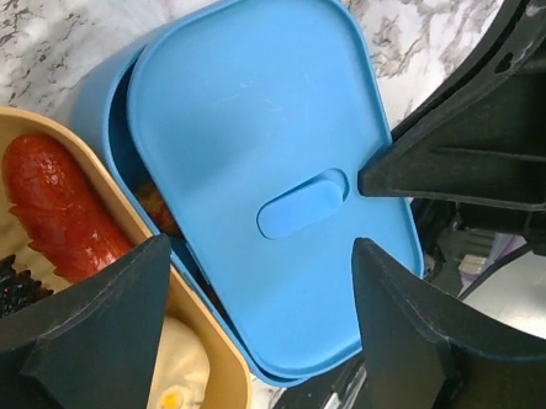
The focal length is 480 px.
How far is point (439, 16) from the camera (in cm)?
38.9
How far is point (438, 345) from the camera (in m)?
0.070
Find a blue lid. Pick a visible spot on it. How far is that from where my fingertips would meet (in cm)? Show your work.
Where the fingertips would meet: pixel (260, 248), depth ≈ 14.9 cm
Blue lid: pixel (258, 118), depth ≈ 19.8 cm
Forward = object depth - fingertip depth = 19.8 - 14.9 = 4.9 cm
Right of the fingertips ≈ -0.3 cm
Down from the fingertips ≈ -4.7 cm
Distance = √(forward² + right² + down²) = √(4.9² + (-0.3)² + (-4.7)²) = 6.8 cm
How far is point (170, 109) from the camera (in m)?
0.181
